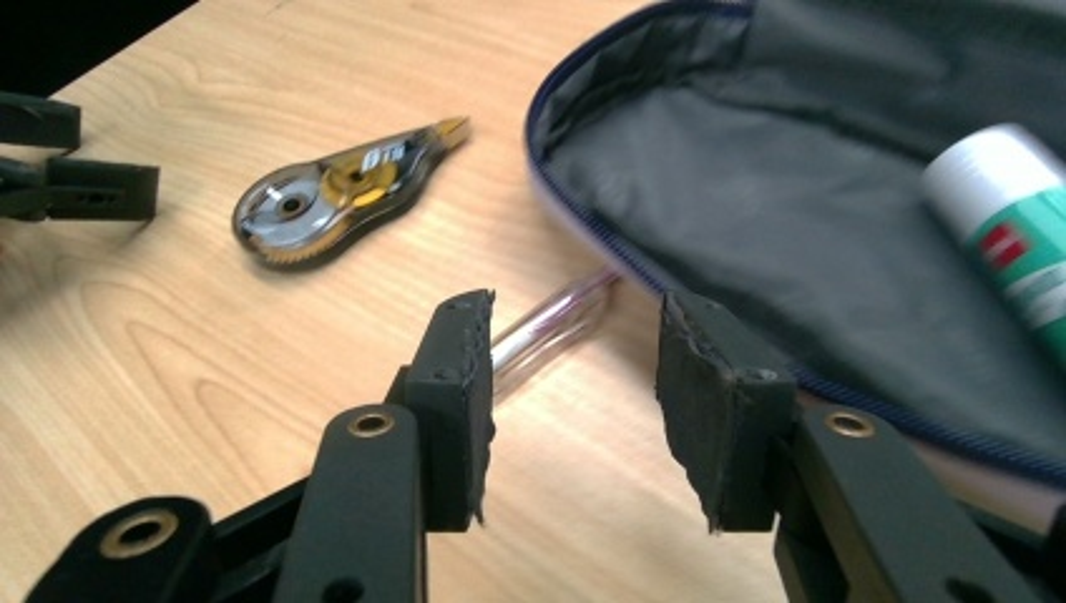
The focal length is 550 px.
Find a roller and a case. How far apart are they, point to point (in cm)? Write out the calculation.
Roller: at (333, 189), depth ≈ 20.9 cm
Case: at (755, 189), depth ≈ 18.3 cm
Difference across the image ≈ 15.1 cm
Depth difference = 20.9 - 18.3 = 2.6 cm
Distance = √(difference across the image² + depth difference²) = √(15.1² + 2.6²) = 15.3 cm
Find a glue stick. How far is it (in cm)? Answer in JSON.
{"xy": [1014, 219], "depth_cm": 13.6}
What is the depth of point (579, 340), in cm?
17.0
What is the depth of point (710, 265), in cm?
16.0
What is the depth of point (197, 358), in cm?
19.3
